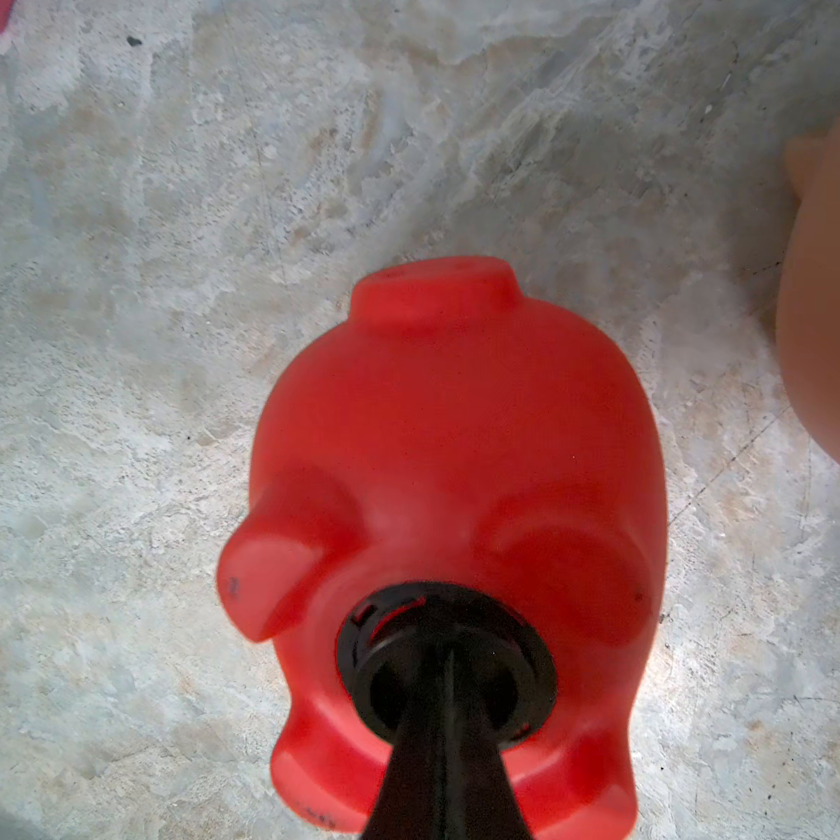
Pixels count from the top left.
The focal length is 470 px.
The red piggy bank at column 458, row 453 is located 2 in from the end effector's fingertips.
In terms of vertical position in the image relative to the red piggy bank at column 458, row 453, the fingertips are further down.
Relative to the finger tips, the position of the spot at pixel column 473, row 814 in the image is lower.
